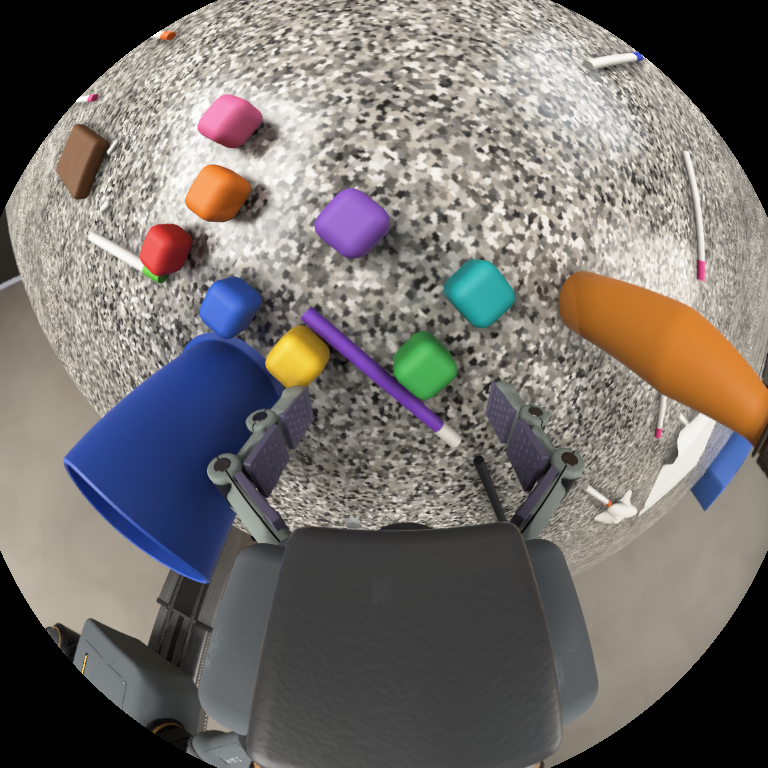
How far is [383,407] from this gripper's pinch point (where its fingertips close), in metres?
0.039

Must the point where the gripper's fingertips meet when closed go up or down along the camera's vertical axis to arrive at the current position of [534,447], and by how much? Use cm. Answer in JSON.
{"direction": "down", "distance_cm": 1.7}

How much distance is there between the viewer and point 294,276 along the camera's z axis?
0.435ft

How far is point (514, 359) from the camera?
155 millimetres

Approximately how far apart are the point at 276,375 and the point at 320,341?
0.033 m

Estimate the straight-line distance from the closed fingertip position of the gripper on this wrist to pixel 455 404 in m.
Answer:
0.056

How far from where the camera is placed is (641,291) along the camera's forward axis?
6.9 cm

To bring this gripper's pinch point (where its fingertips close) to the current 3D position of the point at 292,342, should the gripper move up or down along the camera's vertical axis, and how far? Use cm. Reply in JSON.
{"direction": "up", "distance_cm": 3.0}

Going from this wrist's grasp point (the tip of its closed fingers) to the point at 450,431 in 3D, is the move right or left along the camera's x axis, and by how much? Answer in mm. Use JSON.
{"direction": "right", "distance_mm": 41}

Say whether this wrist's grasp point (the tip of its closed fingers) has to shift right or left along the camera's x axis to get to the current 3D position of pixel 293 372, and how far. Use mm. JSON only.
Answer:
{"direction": "left", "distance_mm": 56}

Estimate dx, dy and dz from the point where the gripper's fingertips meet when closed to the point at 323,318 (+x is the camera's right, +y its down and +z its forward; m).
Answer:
(-0.042, -0.046, 0.000)

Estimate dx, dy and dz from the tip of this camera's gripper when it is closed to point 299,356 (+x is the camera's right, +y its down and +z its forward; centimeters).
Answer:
(-5.1, -2.3, -1.3)

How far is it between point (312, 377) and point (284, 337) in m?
0.027

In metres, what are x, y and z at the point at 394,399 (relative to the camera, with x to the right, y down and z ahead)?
(0.007, 0.011, 0.173)

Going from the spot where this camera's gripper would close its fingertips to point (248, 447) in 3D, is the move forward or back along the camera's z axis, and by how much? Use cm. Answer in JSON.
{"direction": "back", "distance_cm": 4.9}

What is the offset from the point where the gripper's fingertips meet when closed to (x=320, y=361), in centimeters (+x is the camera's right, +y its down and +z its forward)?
(-4.1, -2.1, -0.7)

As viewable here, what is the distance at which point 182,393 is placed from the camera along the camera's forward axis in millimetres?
100

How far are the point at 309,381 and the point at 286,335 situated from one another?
2.9cm

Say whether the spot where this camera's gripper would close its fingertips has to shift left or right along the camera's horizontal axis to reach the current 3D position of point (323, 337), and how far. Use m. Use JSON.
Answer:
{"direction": "left", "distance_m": 0.042}

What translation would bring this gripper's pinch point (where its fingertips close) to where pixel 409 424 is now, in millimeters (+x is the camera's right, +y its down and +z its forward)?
(12, 21, 44)
